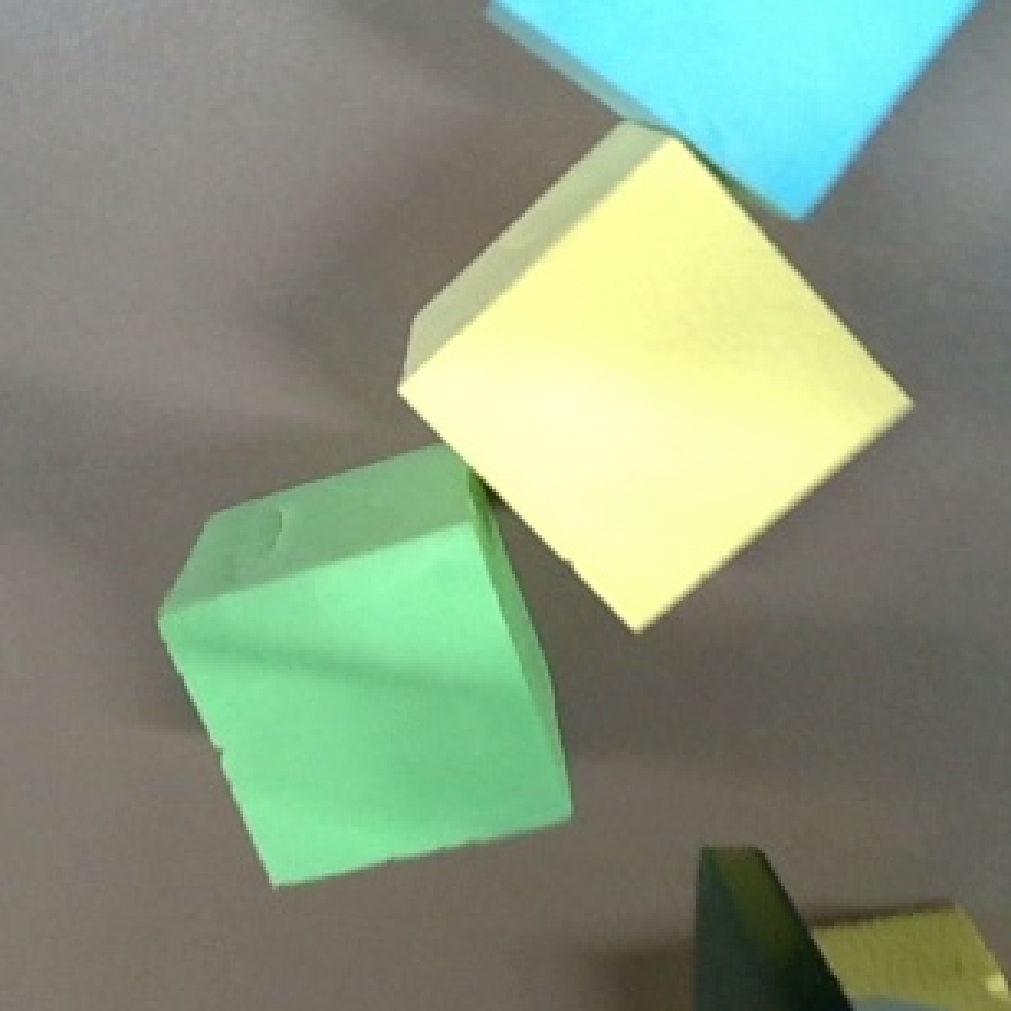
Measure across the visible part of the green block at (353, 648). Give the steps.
True size ≈ 7.8 cm
Opposite edges: (300, 488), (423, 856)
Size in pixels = √((423 − 300)² + (856 − 488)²) = 388 px
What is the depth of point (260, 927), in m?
0.313
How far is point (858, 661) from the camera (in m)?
0.289
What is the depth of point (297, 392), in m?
0.277
